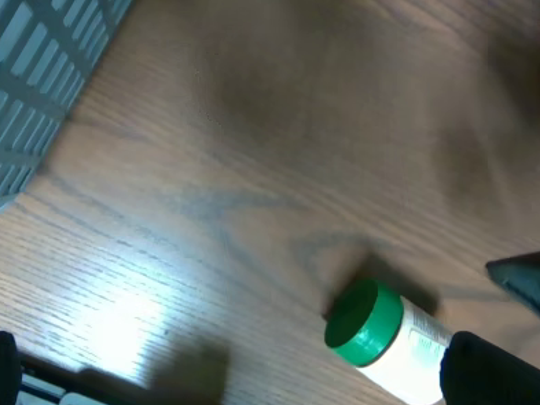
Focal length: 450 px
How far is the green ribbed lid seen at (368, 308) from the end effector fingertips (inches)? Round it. 10 in
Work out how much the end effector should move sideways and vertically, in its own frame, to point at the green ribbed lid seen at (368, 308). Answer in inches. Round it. Right 4 in / down 6 in
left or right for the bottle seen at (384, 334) Right
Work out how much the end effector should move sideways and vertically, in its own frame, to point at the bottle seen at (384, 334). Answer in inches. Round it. Right 4 in / down 6 in
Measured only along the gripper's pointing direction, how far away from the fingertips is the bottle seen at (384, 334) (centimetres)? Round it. 17 cm
